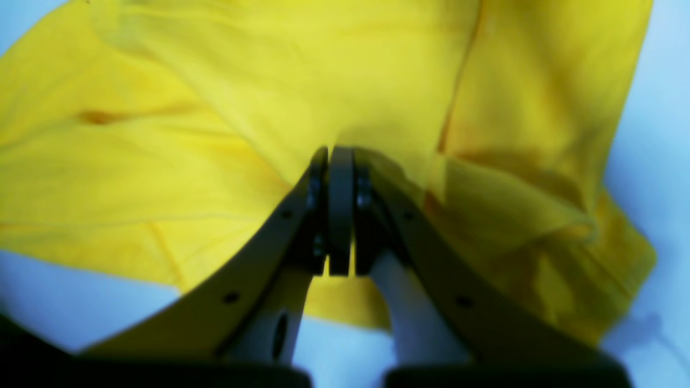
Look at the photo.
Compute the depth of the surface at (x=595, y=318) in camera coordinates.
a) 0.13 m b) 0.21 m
a) 0.13 m
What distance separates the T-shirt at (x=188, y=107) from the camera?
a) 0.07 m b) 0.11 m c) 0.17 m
c) 0.17 m
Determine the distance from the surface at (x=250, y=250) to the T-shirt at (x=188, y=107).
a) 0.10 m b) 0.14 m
b) 0.14 m
